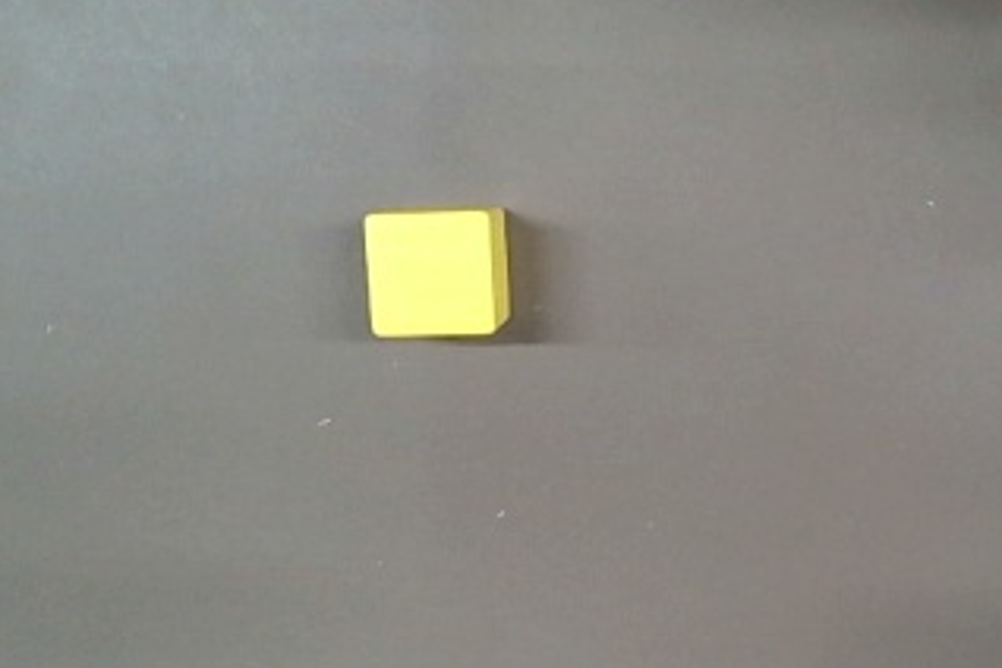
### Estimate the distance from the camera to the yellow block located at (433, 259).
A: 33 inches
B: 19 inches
B

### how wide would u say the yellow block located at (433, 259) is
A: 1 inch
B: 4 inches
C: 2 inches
C

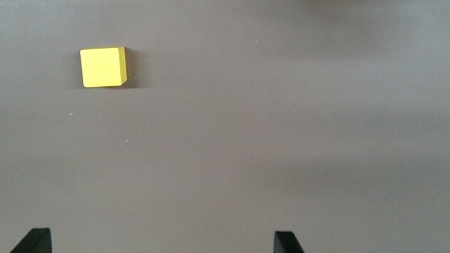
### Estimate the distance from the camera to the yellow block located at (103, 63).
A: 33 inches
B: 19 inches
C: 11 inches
B

